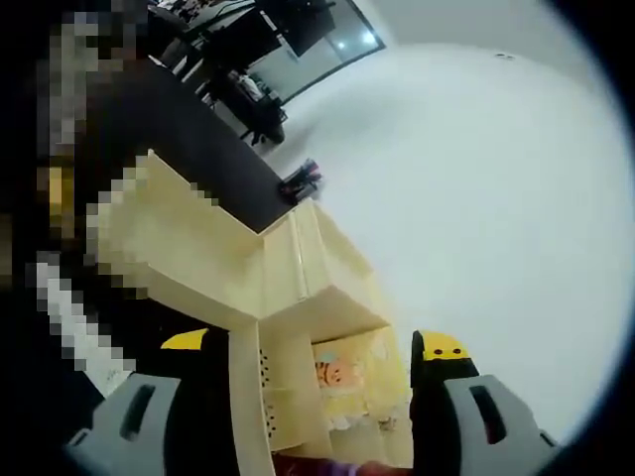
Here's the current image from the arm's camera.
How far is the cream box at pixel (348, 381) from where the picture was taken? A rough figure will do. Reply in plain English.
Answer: Looking through the camera, the cream box at pixel (348, 381) is about 21 centimetres away.
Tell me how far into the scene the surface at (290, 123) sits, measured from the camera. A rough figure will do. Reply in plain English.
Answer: In this image, the depth of the surface at (290, 123) is roughly 138 centimetres.
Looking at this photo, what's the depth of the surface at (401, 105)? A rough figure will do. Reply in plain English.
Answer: The distance between the lens and the surface at (401, 105) is 72 centimetres.
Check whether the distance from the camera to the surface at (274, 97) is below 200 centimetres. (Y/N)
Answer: Y
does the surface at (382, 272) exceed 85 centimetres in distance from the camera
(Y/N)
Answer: N
